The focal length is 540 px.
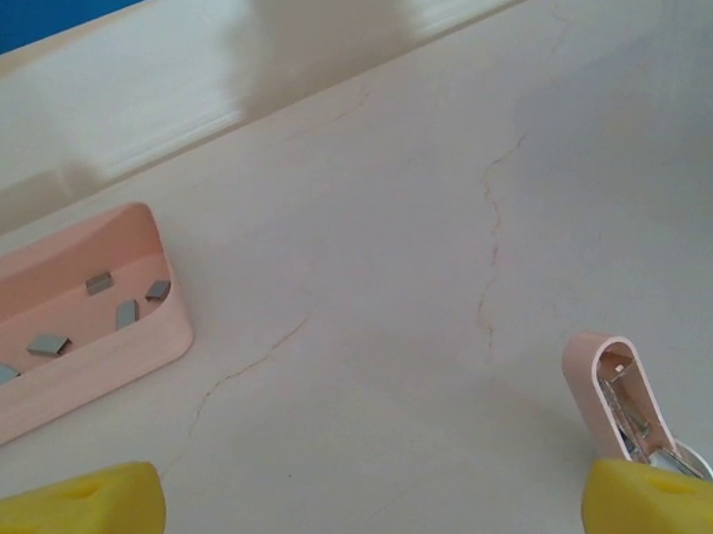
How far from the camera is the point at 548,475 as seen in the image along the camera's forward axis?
0.731 feet

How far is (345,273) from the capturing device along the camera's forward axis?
0.345 m

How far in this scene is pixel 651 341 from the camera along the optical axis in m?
0.259

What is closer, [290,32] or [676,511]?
[676,511]

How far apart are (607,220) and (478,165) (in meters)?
0.106

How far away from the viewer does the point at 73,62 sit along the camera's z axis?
46.0cm

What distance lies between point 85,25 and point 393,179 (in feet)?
0.941

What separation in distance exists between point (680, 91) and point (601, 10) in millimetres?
188

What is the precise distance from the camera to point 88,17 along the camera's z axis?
0.449m

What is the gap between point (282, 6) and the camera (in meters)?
0.515

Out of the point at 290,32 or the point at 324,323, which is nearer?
the point at 324,323

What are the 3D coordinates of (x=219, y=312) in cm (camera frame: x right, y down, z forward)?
(-8.8, 2.9, 34.5)

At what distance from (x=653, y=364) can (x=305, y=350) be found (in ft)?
0.583

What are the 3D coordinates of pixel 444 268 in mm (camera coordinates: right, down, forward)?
(53, 1, 328)

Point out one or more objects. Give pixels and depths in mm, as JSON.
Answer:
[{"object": "shallow pink tray", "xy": [74, 398], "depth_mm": 302}, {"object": "staples", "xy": [50, 345], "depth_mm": 348}]

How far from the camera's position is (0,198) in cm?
48.5

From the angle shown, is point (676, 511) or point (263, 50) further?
point (263, 50)

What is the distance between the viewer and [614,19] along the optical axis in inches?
20.83
